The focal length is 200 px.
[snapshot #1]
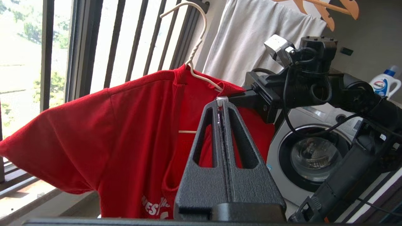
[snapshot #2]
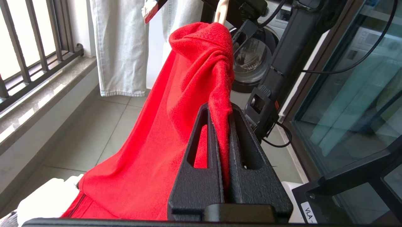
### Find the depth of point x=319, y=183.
0.294 m

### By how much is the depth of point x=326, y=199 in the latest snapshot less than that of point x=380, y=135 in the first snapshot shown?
0.130 m

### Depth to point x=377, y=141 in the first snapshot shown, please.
0.425 m

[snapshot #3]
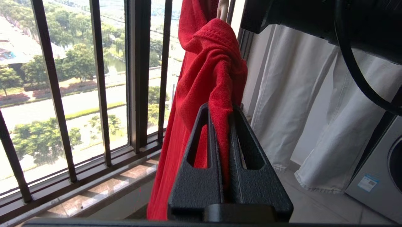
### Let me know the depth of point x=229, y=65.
0.154 m

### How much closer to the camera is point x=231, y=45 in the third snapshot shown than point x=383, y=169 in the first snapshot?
0.276 m

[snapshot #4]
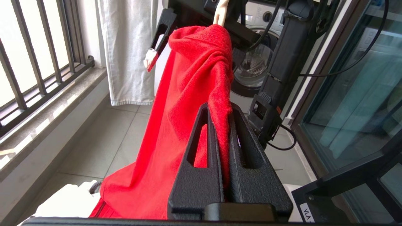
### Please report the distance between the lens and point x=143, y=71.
0.857 m

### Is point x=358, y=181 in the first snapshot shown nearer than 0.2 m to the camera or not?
no

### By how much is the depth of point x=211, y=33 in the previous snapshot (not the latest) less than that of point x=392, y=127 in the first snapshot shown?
0.241 m

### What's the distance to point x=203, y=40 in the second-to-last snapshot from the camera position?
0.165 m

